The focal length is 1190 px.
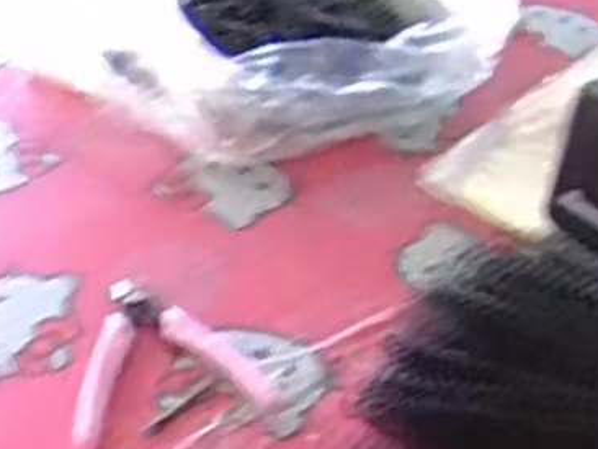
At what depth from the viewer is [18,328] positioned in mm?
628

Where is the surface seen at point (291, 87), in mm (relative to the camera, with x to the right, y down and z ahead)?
(-5, -88, 762)

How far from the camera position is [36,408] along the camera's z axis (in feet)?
1.900

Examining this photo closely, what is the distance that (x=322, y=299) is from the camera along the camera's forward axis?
0.650 metres

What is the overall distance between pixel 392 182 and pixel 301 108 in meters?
0.074

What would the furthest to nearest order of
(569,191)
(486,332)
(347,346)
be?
1. (569,191)
2. (347,346)
3. (486,332)

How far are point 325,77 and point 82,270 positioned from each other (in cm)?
20.4

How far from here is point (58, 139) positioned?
0.771 m

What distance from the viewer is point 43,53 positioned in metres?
0.822

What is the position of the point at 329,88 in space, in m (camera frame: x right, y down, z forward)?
(0.019, -0.086, 0.760)

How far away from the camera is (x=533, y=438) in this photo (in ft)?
1.761

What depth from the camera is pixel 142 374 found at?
23.79 inches

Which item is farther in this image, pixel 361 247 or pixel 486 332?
pixel 361 247

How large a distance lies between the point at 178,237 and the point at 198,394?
132mm

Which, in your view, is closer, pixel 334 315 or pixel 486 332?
pixel 486 332

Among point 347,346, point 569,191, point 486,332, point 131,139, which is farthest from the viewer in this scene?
point 131,139

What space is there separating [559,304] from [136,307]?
231 millimetres

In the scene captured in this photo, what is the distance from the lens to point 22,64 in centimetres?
81.8

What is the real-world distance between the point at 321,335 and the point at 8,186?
23.0 cm

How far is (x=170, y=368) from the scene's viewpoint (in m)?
0.609

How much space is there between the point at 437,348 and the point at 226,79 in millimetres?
282

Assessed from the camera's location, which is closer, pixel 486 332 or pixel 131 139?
pixel 486 332

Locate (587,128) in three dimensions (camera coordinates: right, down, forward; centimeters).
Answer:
(15.7, -5.3, 66.7)
